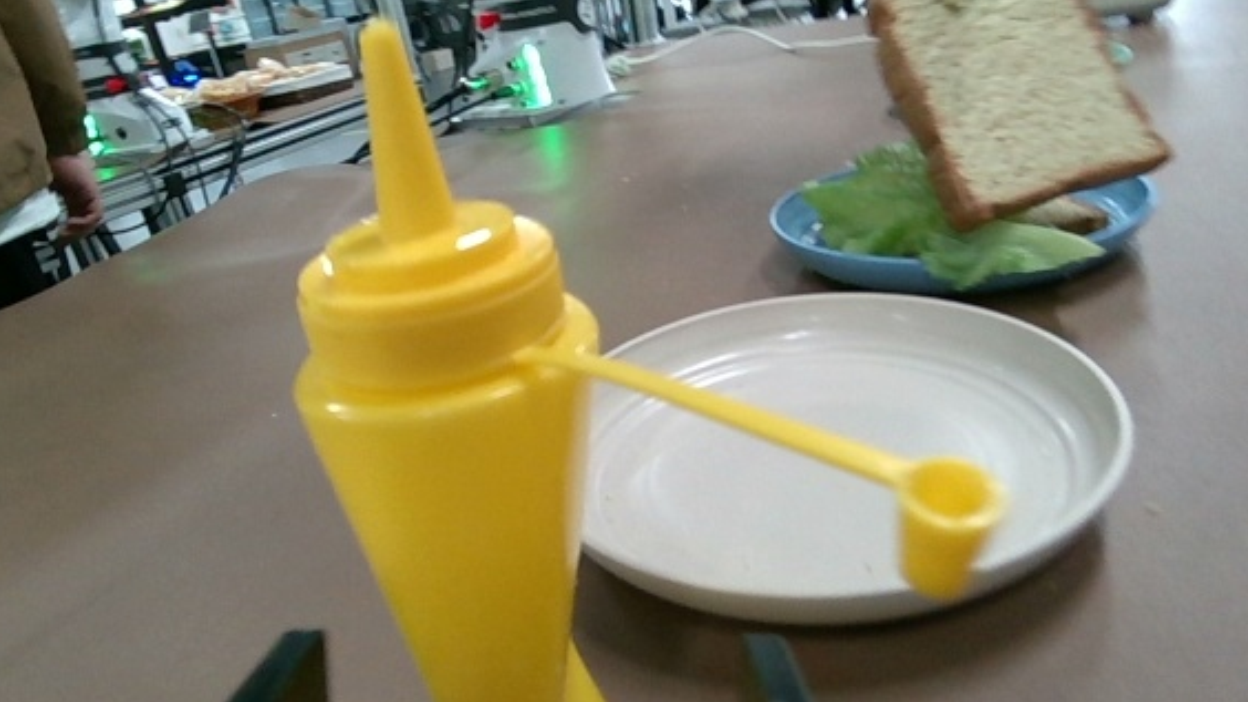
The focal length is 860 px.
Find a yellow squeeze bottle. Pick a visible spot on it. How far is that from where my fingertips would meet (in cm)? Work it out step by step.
Where the fingertips would meet: pixel (539, 665), depth: about 16.4 cm
Yellow squeeze bottle: pixel (445, 439), depth: about 11.0 cm
Ahead = object depth - fingertip depth = 11.0 - 16.4 = -5.4 cm
Right of the fingertips: about -0.8 cm
Down from the fingertips: about -4.9 cm
Straight-line distance = sqrt(ahead^2 + right^2 + down^2) = sqrt((-5.4)^2 + (-0.8)^2 + (-4.9)^2) = 7.3 cm
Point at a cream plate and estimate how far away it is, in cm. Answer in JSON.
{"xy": [711, 517], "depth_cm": 28.6}
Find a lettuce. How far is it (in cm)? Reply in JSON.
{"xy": [879, 211], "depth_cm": 44.7}
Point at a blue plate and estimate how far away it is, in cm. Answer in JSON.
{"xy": [1129, 200], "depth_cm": 45.4}
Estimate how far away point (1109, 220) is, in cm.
42.1
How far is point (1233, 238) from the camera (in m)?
0.430
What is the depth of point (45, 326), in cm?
66.8
